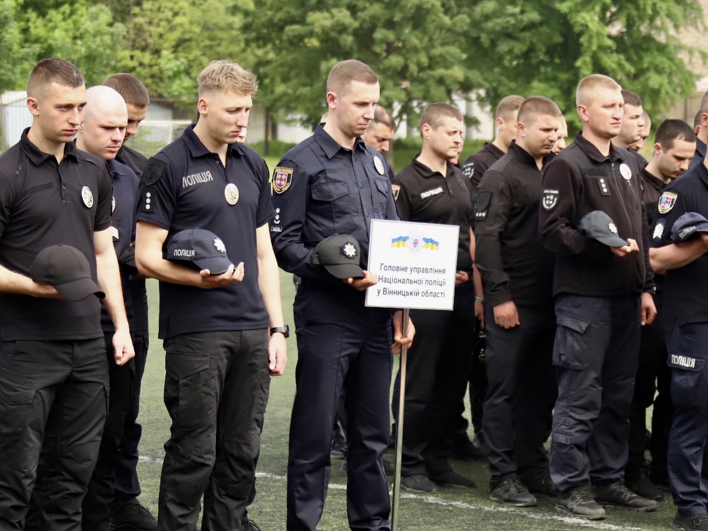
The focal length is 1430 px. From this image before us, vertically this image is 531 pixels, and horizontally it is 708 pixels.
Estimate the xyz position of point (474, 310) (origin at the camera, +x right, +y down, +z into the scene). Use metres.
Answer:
(0.77, 0.28, 9.12)

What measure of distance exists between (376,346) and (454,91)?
41840 mm

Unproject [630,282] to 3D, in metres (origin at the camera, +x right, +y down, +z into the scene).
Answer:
(1.51, 0.10, 7.79)

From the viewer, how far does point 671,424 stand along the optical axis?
8629 millimetres

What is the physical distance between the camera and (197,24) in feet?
181

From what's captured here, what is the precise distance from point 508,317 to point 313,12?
3888cm

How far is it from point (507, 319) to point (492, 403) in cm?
51

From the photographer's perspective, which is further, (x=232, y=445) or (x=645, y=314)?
(x=645, y=314)

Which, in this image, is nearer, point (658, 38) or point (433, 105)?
point (433, 105)

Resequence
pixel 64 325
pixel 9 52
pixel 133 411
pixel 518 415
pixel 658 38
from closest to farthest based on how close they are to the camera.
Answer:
1. pixel 64 325
2. pixel 133 411
3. pixel 518 415
4. pixel 9 52
5. pixel 658 38

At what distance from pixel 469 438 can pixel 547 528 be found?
2.26 m

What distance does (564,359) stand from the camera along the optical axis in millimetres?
7810

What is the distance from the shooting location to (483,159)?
406 inches

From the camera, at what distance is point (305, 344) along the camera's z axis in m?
6.56

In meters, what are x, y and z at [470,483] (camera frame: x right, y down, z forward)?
(0.71, 1.32, 8.68)

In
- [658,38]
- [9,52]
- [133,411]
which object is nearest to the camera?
[133,411]

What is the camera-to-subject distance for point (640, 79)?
49457 mm

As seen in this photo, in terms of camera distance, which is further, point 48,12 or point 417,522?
point 48,12

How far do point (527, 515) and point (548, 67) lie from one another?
4266cm

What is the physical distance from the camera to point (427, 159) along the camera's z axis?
29.4 feet

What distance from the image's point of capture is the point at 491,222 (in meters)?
8.26

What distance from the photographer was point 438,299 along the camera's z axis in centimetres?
648

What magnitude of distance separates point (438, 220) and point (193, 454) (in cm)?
322
